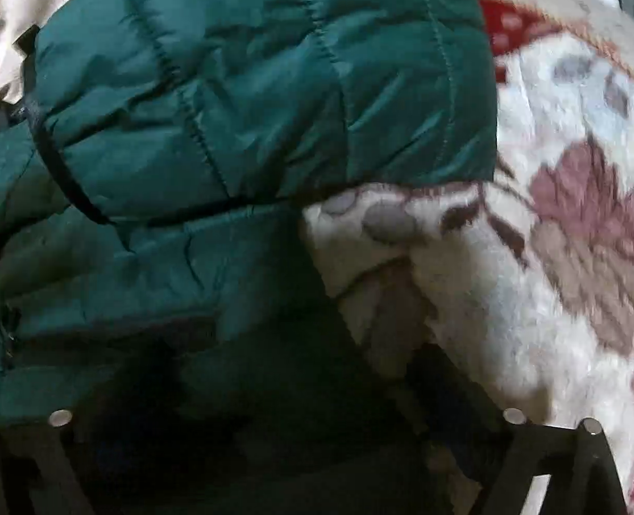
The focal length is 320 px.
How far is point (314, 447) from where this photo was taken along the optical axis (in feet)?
0.251

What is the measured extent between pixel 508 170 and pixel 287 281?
16.9 centimetres

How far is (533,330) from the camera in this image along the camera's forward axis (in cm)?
10.9

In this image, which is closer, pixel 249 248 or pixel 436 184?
pixel 249 248

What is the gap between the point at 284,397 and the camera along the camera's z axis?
0.282 feet

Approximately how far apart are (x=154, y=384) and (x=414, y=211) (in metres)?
0.134

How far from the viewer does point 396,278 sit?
0.129 metres

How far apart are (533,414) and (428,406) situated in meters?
0.049

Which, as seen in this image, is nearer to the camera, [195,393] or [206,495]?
[206,495]

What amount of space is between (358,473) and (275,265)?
0.241ft

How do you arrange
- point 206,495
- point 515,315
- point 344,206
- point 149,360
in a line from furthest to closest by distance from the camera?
point 344,206
point 515,315
point 149,360
point 206,495

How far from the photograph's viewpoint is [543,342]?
105 millimetres

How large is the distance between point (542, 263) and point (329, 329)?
11.1 centimetres

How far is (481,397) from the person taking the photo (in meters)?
0.075

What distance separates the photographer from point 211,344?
0.319ft

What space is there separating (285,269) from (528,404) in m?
0.107

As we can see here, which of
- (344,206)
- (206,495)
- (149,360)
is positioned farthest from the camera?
(344,206)

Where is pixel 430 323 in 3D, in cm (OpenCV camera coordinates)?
(4.4, 2.5, 11.6)

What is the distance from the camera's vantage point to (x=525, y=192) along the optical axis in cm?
16.6

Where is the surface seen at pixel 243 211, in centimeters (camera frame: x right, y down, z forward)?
(-3.0, -1.9, 12.7)

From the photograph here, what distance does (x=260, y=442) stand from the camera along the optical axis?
78 millimetres

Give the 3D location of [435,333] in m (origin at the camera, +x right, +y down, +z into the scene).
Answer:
(0.045, 0.028, 0.113)

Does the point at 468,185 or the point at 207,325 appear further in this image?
the point at 468,185
